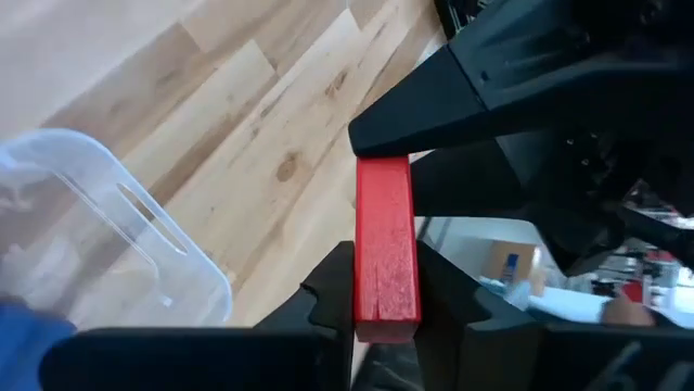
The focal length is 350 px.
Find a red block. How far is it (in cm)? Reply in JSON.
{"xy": [386, 239], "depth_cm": 8.6}
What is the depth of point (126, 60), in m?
0.243
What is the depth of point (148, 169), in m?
0.256
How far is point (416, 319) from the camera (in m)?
0.077
